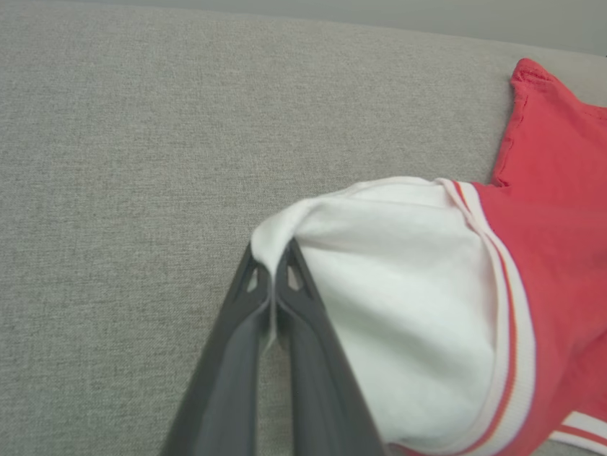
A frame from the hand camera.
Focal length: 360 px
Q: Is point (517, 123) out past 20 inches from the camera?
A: No.
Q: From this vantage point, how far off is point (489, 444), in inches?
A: 4.6 inches.
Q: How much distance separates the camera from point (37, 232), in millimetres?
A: 157 millimetres.
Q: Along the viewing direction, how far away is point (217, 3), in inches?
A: 20.1 inches.
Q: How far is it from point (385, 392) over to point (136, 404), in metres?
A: 0.097 metres.
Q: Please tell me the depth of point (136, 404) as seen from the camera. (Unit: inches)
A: 5.3 inches.
